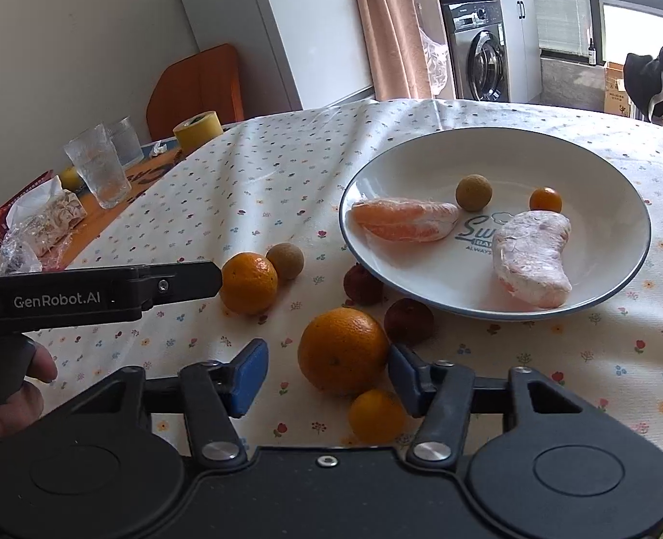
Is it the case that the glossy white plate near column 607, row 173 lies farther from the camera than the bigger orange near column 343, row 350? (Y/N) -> Y
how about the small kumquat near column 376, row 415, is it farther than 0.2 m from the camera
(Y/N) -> N
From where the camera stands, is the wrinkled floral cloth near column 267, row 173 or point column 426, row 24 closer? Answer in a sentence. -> Of point column 426, row 24 and the wrinkled floral cloth near column 267, row 173, the one nearer the lens is the wrinkled floral cloth near column 267, row 173.
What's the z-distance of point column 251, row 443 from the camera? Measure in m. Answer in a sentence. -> The distance between the camera and point column 251, row 443 comes out to 0.163 m.
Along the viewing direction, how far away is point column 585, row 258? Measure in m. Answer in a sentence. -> Looking through the camera, point column 585, row 258 is about 0.180 m away.
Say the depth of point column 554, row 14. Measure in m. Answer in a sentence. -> The scene depth at point column 554, row 14 is 1.712 m.
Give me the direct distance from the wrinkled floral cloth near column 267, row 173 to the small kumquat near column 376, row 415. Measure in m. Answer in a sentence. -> A straight line from the wrinkled floral cloth near column 267, row 173 to the small kumquat near column 376, row 415 would be 0.313 m long.
